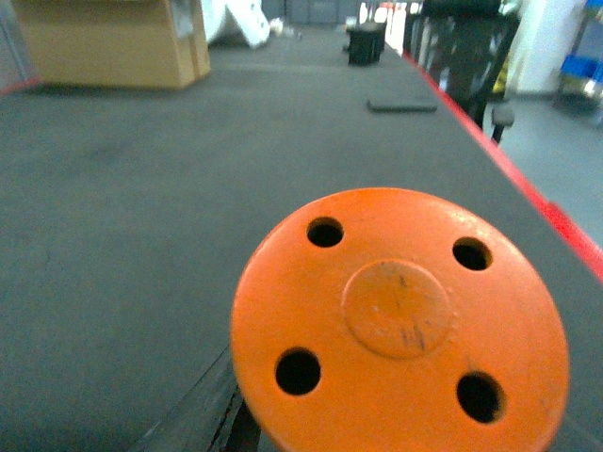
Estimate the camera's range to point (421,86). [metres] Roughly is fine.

1.20 m

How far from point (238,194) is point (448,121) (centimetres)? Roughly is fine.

59 cm

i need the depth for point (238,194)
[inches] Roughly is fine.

23 in

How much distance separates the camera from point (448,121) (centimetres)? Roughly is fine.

92 cm

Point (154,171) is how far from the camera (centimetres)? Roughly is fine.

66 cm

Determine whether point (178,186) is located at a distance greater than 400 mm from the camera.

Yes

